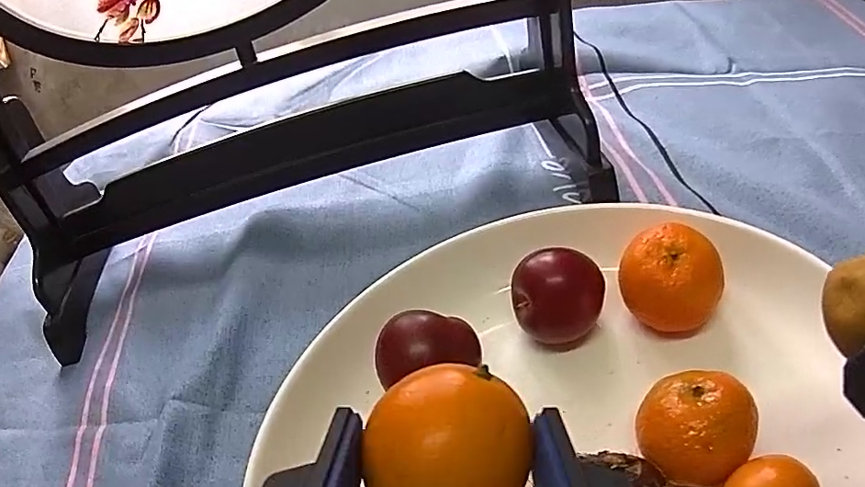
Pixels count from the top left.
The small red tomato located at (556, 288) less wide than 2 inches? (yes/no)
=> Yes.
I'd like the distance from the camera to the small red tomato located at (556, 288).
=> 8.6 inches.
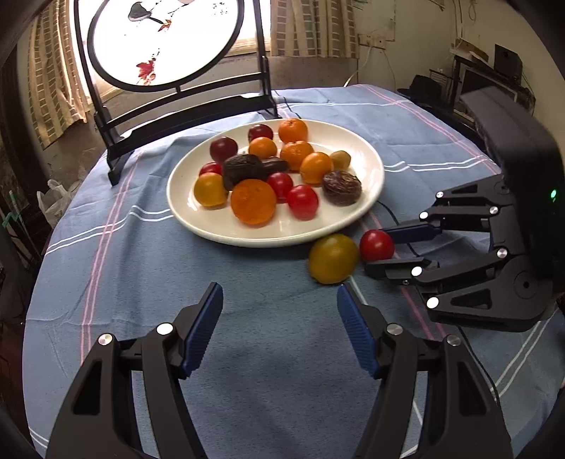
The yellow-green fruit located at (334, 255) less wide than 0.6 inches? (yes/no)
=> No.
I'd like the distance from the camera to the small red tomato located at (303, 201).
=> 7.6 inches.
